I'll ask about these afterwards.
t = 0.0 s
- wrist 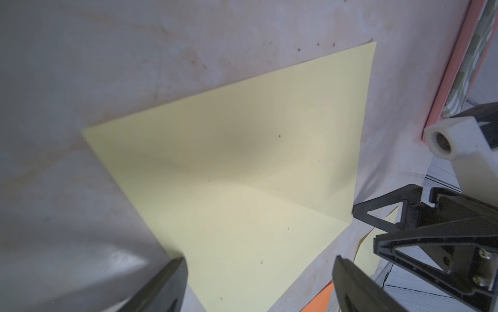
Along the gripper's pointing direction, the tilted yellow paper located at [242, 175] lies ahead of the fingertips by 0.025 metres.
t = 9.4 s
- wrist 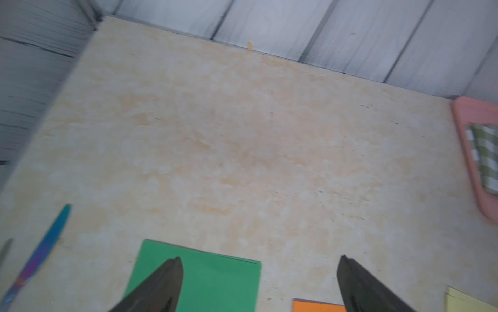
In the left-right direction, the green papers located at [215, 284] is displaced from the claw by 0.059 metres left.
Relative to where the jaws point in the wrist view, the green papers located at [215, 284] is 0.180 metres down.
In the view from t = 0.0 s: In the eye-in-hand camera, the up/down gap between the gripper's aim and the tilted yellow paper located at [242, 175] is 0.037 metres up.
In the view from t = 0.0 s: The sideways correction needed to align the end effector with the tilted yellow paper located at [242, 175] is 0.007 metres left.
